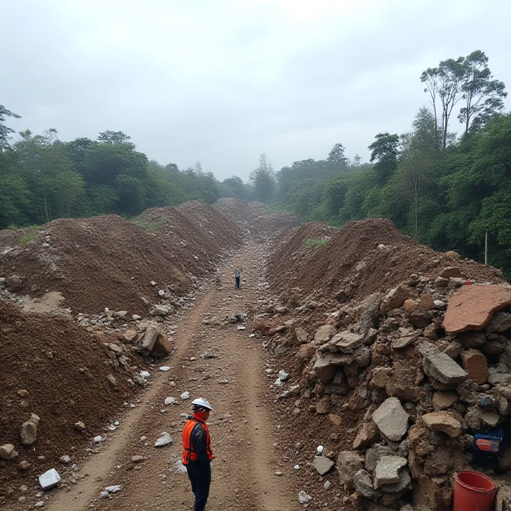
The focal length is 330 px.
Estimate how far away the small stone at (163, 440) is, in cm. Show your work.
Edges: (167, 432), (155, 447)
Real size ≈ 32.9 cm
Size in pixels = √((167 − 155)² + (447 − 432)²) = 19 px
Depth = focal length × real size ÷ size in pixels = 330 × 32.9 ÷ 19 = 571.4 cm
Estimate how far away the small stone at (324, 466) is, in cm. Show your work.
Edges: (314, 458), (331, 469)
Real size ≈ 31.1 cm
Size in pixels = √((331 − 314)² + (469 − 458)²) = 20 px
Depth = focal length × real size ÷ size in pixels = 330 × 31.1 ÷ 20 = 513.1 cm
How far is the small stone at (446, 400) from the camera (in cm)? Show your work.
Edges: (432, 399), (457, 399)
Real size ≈ 33.4 cm
Size in pixels = 457 − 432 = 25 px
Depth = focal length × real size ÷ size in pixels = 330 × 33.4 ÷ 25 = 440.9 cm
